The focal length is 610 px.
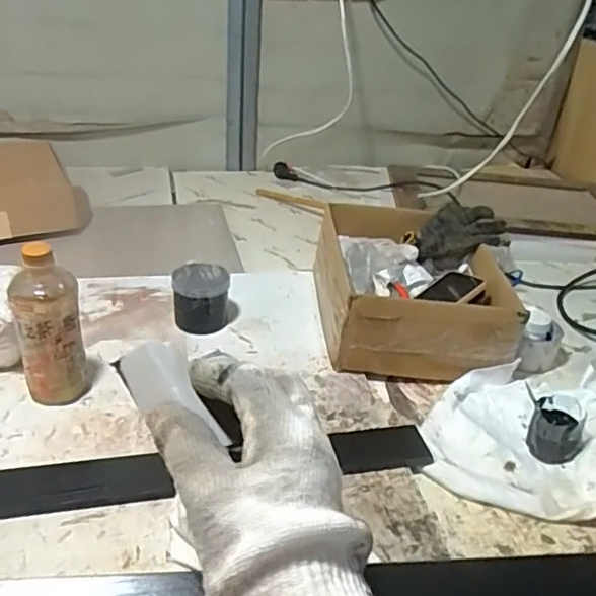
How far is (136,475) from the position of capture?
0.640m

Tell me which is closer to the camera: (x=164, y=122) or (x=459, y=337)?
(x=459, y=337)

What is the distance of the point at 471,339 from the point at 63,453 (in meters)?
0.525

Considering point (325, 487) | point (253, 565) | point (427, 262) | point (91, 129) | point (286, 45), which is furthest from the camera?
point (91, 129)

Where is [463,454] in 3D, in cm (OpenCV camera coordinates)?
(19.9, 18.8, 73.2)

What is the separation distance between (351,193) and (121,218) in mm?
510

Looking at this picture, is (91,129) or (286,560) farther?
(91,129)

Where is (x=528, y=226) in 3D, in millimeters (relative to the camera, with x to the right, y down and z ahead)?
(448, -139, 1185)

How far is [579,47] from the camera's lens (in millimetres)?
1486

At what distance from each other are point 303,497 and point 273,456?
0.022 m

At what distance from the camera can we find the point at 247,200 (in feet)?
4.485

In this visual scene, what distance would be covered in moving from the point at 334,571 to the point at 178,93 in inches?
52.08

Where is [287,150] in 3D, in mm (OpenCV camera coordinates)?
(-25, -348, 1439)

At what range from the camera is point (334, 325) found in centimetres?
81.8

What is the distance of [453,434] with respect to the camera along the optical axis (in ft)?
2.490

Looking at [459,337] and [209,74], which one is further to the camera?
[209,74]

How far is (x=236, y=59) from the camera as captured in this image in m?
1.342

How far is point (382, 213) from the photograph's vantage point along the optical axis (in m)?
1.060

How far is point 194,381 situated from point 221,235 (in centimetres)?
98.3

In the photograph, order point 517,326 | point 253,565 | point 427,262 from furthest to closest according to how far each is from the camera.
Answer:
point 427,262
point 517,326
point 253,565

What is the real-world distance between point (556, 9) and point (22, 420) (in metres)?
1.456

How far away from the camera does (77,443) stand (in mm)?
695

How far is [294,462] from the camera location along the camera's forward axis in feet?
0.874
